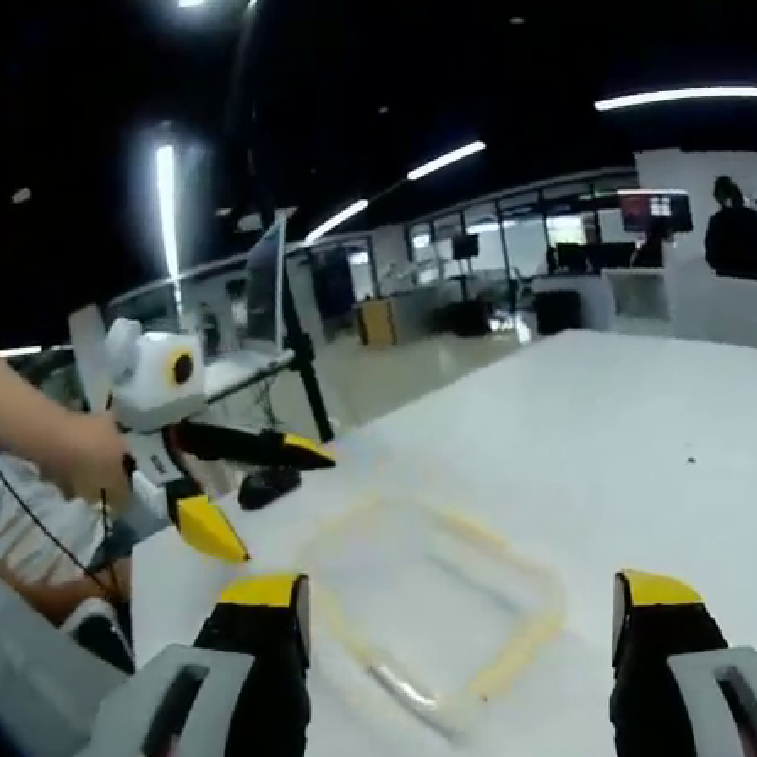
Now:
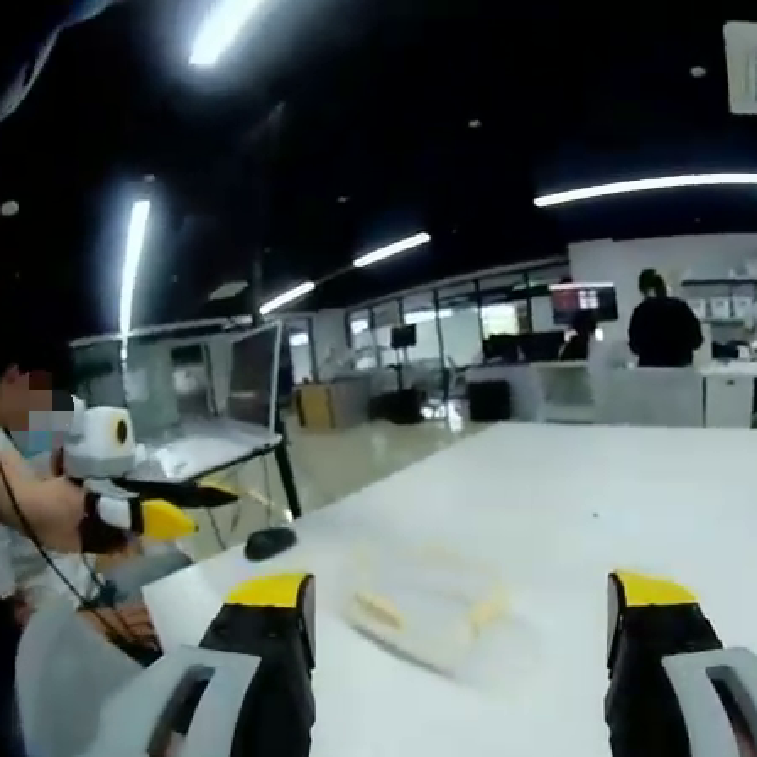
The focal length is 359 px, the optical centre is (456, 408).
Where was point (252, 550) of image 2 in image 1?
[247, 497]
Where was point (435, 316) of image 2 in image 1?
[498, 227]
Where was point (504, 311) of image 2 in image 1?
[570, 223]
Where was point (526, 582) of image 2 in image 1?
[585, 566]
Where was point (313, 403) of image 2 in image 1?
[374, 319]
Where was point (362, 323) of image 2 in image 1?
[423, 238]
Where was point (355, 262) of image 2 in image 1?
[408, 175]
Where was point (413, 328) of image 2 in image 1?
[475, 239]
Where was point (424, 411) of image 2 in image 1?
[491, 323]
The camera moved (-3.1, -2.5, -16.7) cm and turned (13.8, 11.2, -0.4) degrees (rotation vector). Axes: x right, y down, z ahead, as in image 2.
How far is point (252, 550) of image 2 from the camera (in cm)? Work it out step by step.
Match in image 1: (247, 497)
Lens distortion: too large to triangulate
Depth by eye: about 48.3 cm
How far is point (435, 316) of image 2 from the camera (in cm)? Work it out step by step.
Match in image 1: (498, 227)
Lens distortion: too large to triangulate
Depth by eye: about 546.5 cm
